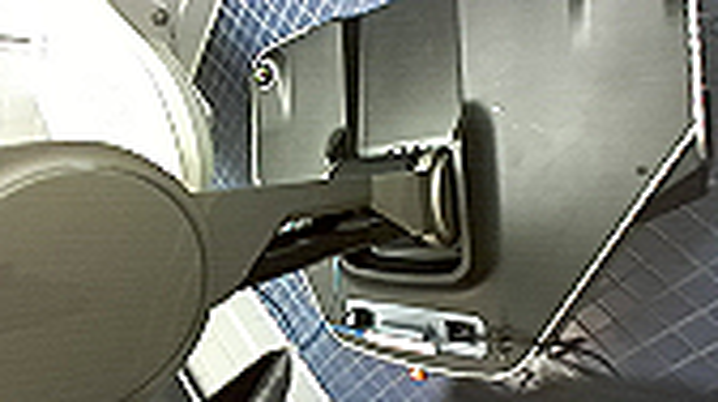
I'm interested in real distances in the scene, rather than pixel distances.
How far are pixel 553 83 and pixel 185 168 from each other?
610mm

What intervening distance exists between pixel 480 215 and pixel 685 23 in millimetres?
272

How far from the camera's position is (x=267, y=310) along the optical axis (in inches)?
50.35

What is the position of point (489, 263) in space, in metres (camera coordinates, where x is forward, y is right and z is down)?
(0.483, 0.182, 0.076)

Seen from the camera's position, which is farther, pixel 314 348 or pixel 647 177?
pixel 314 348

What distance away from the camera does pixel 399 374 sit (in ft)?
3.298

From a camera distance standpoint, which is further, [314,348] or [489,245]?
[314,348]

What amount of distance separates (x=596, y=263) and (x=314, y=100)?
0.471 m

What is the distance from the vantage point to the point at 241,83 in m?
1.167

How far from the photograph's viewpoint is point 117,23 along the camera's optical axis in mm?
741

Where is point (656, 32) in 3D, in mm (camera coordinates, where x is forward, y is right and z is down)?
(362, 301, -169)

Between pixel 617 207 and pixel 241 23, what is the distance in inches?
43.58

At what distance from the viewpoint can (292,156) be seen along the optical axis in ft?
2.220

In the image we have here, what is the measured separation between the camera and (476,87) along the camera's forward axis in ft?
1.518

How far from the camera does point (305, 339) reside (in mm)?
1206

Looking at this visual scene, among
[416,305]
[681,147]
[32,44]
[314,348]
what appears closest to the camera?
[681,147]

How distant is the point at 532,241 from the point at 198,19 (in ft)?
3.933

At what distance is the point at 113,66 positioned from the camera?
0.755 m

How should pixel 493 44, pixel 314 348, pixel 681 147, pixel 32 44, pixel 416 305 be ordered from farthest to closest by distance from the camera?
pixel 314 348 → pixel 32 44 → pixel 416 305 → pixel 493 44 → pixel 681 147

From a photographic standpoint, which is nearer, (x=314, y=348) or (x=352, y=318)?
(x=352, y=318)

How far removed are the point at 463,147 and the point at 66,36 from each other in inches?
33.67

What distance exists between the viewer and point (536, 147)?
431 millimetres

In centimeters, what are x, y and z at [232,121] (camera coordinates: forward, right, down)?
(122.2, -38.0, -27.0)
